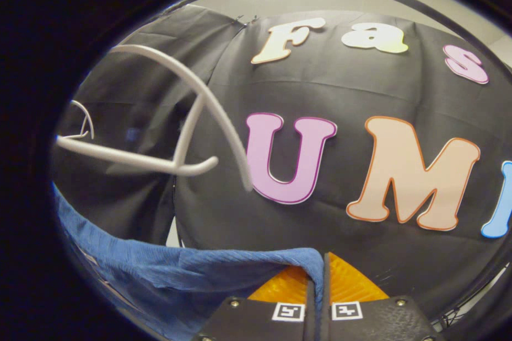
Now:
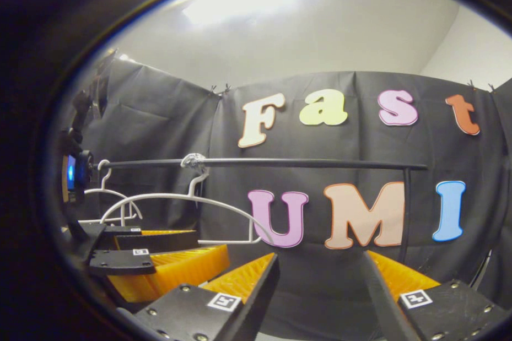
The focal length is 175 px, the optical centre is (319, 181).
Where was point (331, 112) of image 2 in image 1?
[386, 40]
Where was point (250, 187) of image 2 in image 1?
[253, 110]
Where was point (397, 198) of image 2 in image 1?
[464, 161]
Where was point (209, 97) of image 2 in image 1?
[231, 24]
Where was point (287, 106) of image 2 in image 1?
[326, 29]
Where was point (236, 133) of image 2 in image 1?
[253, 52]
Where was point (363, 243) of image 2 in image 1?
[402, 218]
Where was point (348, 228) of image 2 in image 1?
[389, 191]
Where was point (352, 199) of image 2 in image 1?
[407, 145]
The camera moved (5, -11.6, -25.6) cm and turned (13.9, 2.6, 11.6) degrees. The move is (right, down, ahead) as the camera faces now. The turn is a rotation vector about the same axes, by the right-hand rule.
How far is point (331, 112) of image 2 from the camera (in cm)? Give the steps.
Same point in image 1: (386, 40)
Lens distortion: too large to triangulate
Depth ≈ 78.7 cm
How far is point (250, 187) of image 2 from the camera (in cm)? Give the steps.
Same point in image 1: (253, 110)
Lens distortion: too large to triangulate
Depth ≈ 78.8 cm
